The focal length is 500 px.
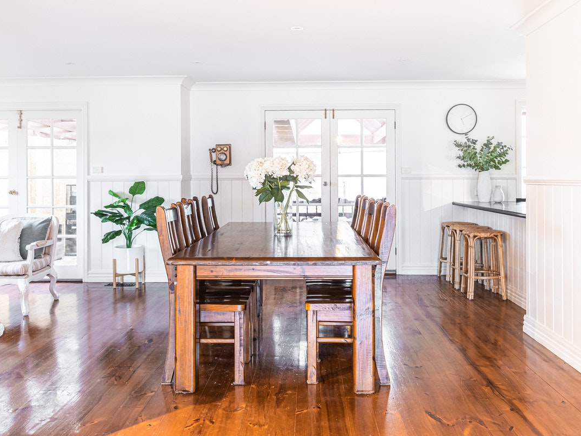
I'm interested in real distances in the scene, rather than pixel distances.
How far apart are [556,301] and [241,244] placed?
206 cm

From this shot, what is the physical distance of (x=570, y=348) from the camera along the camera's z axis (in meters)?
3.04

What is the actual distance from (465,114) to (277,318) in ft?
11.7

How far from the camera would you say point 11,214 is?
214 inches

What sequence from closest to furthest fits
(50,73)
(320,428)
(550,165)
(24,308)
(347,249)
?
(320,428), (347,249), (550,165), (24,308), (50,73)

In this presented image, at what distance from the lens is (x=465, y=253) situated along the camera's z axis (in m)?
5.03

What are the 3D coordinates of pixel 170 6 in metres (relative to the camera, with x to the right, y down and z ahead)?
(-0.82, -1.45, 3.39)

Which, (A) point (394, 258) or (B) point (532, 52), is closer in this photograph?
(B) point (532, 52)

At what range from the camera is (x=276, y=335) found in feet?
11.8

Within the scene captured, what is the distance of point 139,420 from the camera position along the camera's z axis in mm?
2285

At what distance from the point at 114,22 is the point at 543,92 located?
3102mm

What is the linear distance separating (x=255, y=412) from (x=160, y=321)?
189 centimetres

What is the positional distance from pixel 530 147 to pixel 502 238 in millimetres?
1523

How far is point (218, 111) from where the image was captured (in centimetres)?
601

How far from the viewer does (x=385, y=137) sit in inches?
238

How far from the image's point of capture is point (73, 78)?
559 centimetres

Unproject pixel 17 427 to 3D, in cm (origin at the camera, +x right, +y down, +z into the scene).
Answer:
(-123, 94, 221)

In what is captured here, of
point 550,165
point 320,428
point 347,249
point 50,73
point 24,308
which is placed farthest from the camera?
point 50,73

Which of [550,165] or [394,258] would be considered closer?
[550,165]

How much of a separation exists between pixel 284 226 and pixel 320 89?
2.96m

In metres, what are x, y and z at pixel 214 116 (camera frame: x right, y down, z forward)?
(-0.92, -1.23, 6.01)

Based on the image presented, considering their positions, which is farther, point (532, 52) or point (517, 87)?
point (517, 87)

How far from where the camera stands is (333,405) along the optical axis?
2.44 m
